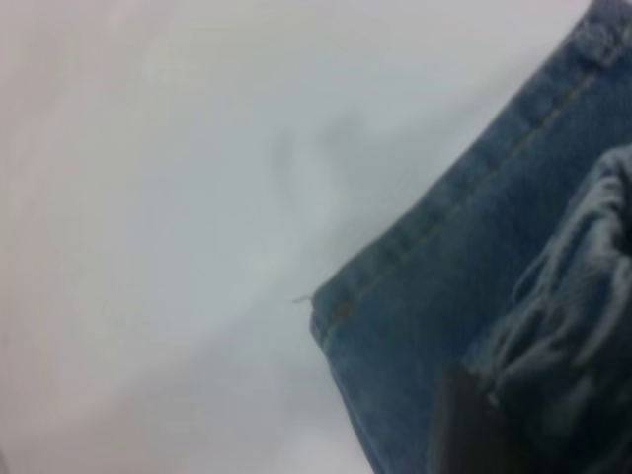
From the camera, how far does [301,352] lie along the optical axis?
272mm

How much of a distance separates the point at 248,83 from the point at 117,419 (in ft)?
0.668

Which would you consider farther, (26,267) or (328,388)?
(26,267)

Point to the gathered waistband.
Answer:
(583, 268)

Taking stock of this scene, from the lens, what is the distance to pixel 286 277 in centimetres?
29.1

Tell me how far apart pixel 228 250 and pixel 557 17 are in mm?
191

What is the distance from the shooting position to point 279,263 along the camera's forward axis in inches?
11.69

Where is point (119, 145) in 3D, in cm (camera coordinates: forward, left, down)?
(40.5, 12.8, -6.5)

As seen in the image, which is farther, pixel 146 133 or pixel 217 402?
pixel 146 133

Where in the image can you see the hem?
[421, 222]

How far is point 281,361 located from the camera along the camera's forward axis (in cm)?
27.5

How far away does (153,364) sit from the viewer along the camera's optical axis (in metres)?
0.314

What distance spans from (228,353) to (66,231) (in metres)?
0.174

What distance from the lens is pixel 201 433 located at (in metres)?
0.283

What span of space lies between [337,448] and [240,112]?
7.96 inches

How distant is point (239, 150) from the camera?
13.56 inches

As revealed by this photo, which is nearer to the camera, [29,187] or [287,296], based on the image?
[287,296]

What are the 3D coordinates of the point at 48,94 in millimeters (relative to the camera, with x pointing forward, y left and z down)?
(480, 207, -117)

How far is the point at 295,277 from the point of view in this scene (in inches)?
11.36
